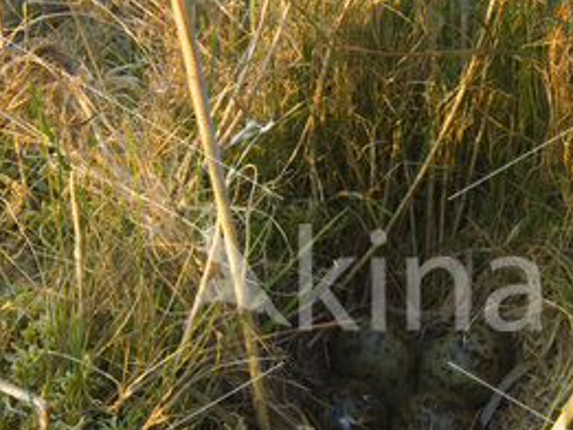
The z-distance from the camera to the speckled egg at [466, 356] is 548 mm.
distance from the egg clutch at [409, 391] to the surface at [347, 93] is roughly 146 mm
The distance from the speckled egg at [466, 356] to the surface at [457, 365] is 6 mm.
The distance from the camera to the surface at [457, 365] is 548 mm.
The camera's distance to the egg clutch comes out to 564 mm.
